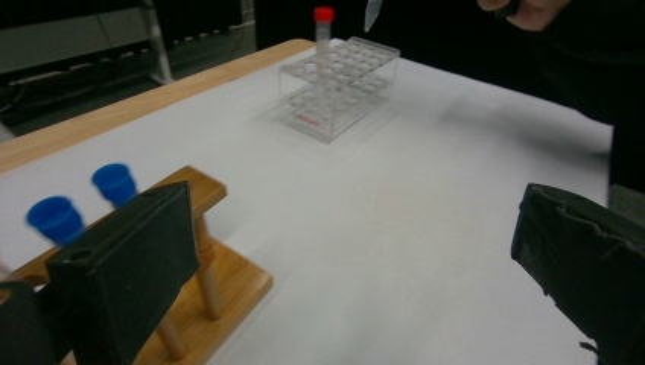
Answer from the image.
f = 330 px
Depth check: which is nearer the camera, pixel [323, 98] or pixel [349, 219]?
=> Pixel [349, 219].
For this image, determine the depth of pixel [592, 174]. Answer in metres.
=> 0.381 m.
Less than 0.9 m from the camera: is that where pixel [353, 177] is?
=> Yes.
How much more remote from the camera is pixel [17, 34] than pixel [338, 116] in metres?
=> 0.854 m.
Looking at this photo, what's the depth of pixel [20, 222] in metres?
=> 0.279 m.
